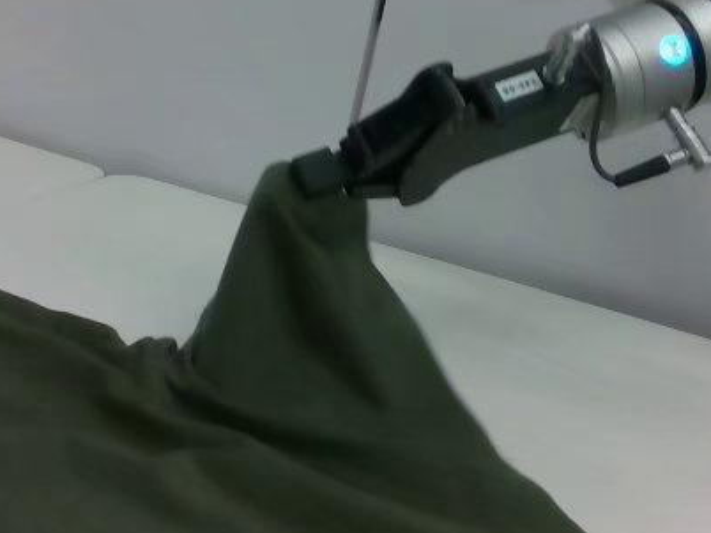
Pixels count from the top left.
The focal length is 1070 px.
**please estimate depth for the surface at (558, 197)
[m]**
0.796 metres from the camera.

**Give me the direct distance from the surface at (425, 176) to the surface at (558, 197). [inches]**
Looks like 11.6 inches.

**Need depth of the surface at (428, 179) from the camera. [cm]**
52.5 centimetres from the camera.

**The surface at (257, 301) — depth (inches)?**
Maybe 19.8 inches.

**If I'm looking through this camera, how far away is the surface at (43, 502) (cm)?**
That's 37.9 centimetres.

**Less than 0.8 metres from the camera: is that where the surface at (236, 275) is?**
Yes.

